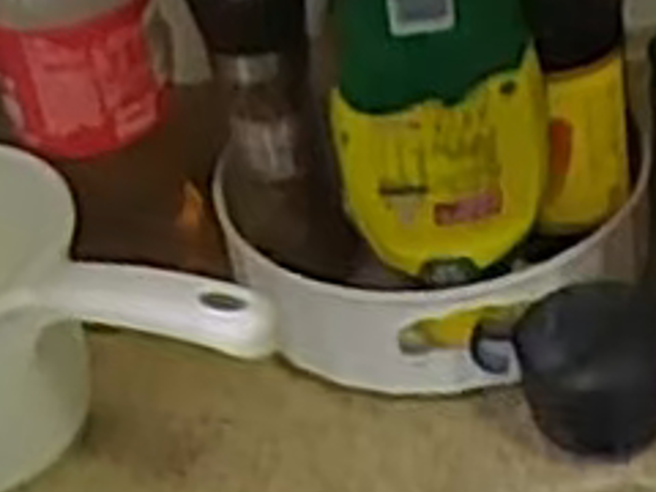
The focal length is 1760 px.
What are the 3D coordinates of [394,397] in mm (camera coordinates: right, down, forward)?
(33, 74, 852)

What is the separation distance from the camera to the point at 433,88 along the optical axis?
30.46 inches

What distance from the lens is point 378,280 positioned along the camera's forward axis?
849mm

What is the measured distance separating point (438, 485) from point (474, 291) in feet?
0.299

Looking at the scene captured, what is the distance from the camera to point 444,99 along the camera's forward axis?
77.6cm

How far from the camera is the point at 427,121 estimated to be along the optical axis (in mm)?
775

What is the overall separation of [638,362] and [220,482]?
208 millimetres

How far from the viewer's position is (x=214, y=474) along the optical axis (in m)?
0.841

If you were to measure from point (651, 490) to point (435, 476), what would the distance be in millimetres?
99

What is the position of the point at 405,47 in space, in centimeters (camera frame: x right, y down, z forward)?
(3.4, -8.5, 75.7)

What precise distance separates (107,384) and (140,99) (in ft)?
0.493

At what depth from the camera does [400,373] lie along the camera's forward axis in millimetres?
845

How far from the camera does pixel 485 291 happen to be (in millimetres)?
811

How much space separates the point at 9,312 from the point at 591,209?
284 millimetres

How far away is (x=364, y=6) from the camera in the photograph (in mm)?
741

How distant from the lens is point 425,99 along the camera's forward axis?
30.66 inches

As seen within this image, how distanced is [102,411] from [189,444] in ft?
0.176

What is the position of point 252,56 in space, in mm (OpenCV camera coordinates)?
(-34, -87, 818)
